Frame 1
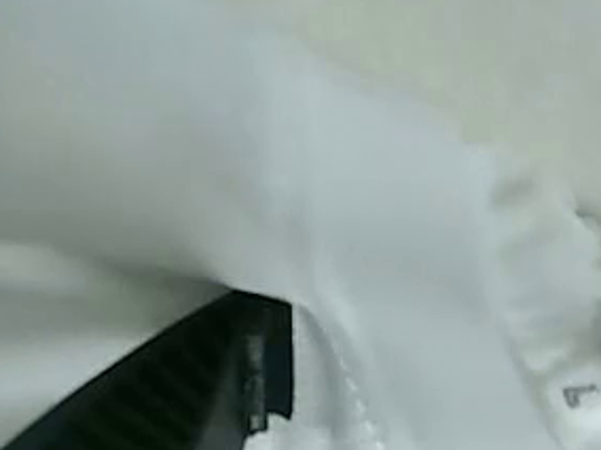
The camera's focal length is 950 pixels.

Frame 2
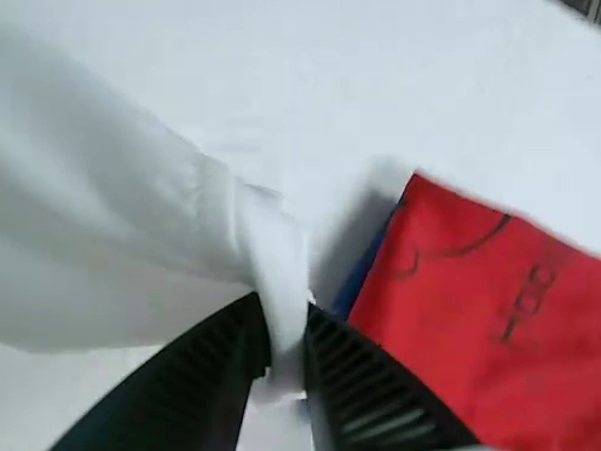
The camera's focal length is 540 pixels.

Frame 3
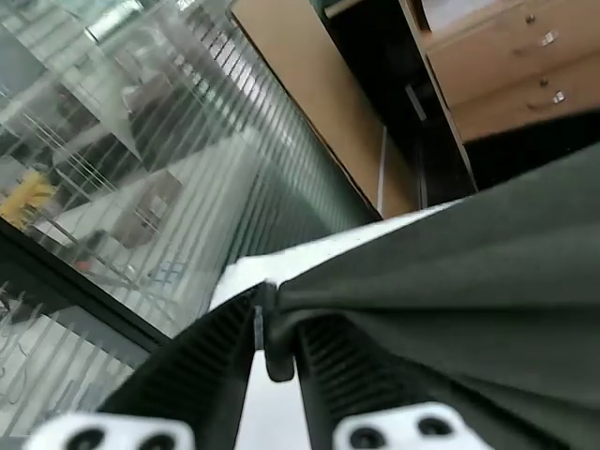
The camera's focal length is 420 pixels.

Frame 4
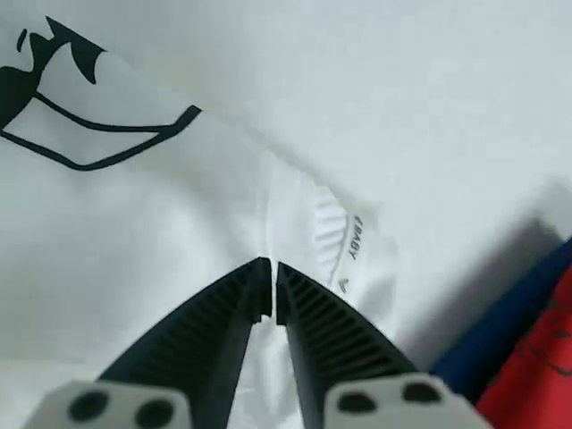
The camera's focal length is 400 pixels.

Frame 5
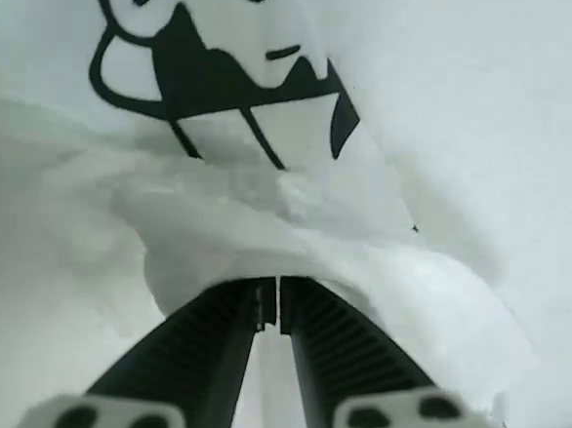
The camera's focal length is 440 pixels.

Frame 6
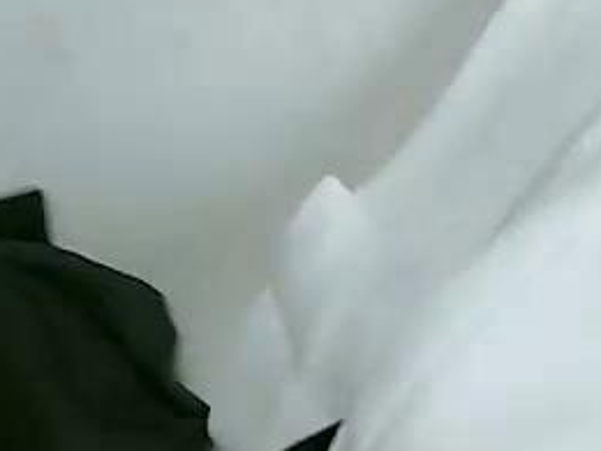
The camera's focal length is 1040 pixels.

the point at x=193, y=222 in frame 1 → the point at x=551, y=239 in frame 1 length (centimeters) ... 5
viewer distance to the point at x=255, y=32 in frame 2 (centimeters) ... 32
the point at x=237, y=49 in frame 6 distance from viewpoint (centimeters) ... 31
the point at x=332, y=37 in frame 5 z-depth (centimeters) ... 13
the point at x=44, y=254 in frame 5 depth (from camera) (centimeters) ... 14
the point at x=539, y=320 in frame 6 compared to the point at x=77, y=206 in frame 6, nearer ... point at x=539, y=320 in frame 6
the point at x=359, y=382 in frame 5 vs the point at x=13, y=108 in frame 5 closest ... point at x=359, y=382 in frame 5
